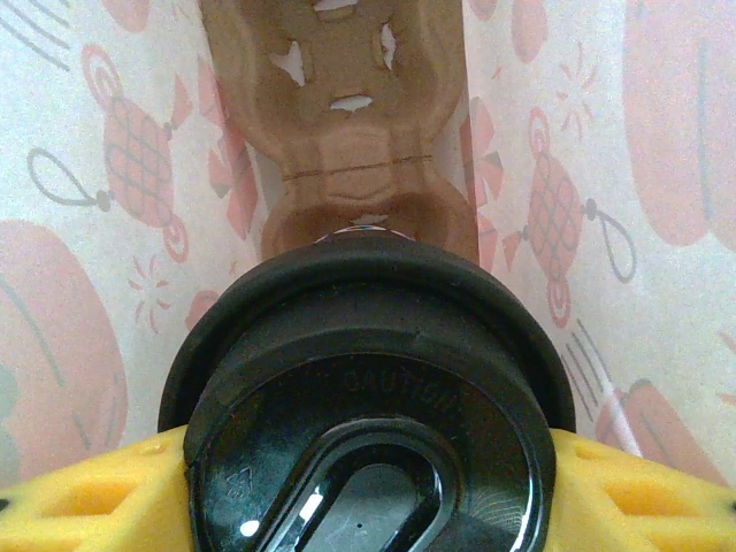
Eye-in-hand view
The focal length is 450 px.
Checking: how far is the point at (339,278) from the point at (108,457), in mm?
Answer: 51 mm
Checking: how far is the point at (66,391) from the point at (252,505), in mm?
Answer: 49 mm
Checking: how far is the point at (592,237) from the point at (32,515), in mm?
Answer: 125 mm
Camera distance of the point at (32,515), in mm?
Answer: 61 mm
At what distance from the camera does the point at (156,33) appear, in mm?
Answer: 145 mm
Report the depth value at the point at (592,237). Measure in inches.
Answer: 4.6 in
